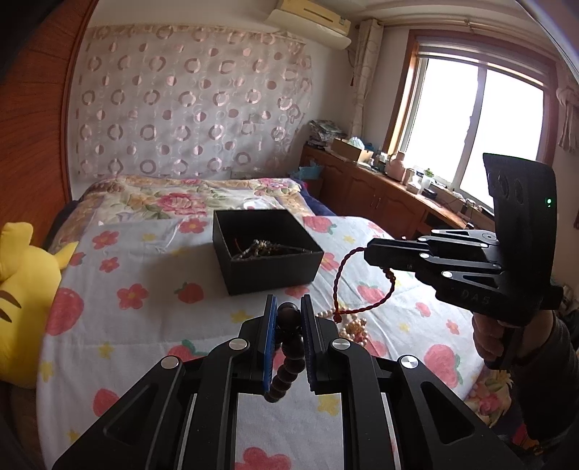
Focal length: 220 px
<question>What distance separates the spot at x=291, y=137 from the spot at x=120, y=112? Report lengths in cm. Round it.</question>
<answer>170</answer>
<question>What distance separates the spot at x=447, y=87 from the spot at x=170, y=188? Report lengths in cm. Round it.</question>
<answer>239</answer>
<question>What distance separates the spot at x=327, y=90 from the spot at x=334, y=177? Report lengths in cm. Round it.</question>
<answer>106</answer>
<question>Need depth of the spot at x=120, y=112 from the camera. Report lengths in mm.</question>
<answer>1216</answer>
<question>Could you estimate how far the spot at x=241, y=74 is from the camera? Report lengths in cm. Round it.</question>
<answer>153</answer>
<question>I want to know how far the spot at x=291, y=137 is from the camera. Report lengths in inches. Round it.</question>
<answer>83</answer>
